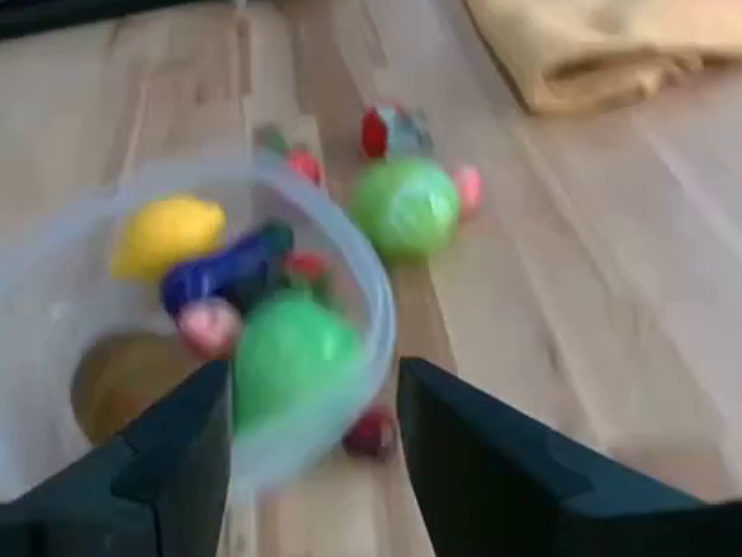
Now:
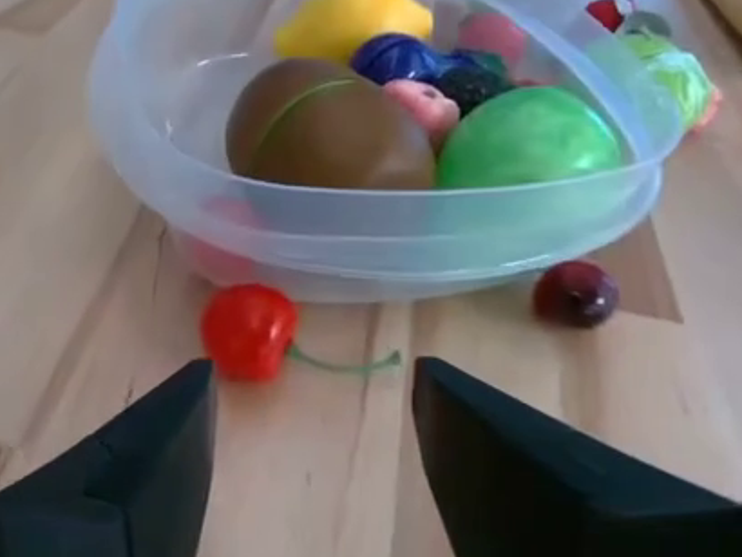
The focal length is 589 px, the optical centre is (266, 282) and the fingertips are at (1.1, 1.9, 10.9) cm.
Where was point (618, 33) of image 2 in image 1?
[384, 159]
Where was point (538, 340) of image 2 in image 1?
[351, 482]
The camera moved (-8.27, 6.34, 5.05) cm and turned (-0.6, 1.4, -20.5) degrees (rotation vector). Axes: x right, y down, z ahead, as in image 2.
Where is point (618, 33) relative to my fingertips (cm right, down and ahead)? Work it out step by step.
In image 1: (384, 159)
Lens distortion: small
With the camera's turn undone = (384, 159) rotated by (0.6, -1.4, 20.5) degrees = (406, 200)
Parallax in x = 406 − 618 = -212 px
Pixels from centre = 406 − 266 = 140 px
Depth = (focal length × move right − pixels from centre × move ahead) ÷ parallax = (589 × (-8.27) − 140 × 5.05) ÷ (-212) = (-4871.03 − 707) ÷ (-212) = -5578.03 ÷ (-212) = 26.3 cm
Right of the camera ≈ 15.9 cm
Down from the camera ≈ -11.3 cm
From the fingertips = (right, down, depth) − fingertips = (15.9, -11.3, 26.3) − (1.1, 1.9, 10.9) = (14.8, -13.2, 15.4) cm
Would closing now pinch that exact spot? no
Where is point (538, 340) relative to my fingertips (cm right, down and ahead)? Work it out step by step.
In image 1: (351, 482)
Lens distortion: small
With the camera's turn undone = (351, 482) rotated by (0.6, -1.4, 20.5) degrees = (263, 489)
Parallax in x = 263 − 538 = -275 px
Pixels from centre = 263 − 266 = -3 px
Depth = (focal length × move right − pixels from centre × move ahead) ÷ parallax = (589 × (-8.27) − (-3) × 5.05) ÷ (-275) = (-4871.03 − (-15.15)) ÷ (-275) = -4855.88 ÷ (-275) = 17.7 cm
Right of the camera = (x − centre x) × depth ÷ focal length = (538 − 266) × 17.7 ÷ 589 = 8.2 cm
Down from the camera = (y − centre y) × depth ÷ focal length = (340 − 282) × 17.7 ÷ 589 = 1.7 cm
From the fingertips = (right, down, depth) − fingertips = (8.2, 1.7, 17.7) − (1.1, 1.9, 10.9) = (7.1, -0.2, 6.8) cm
Would closing now pinch that exact spot? no
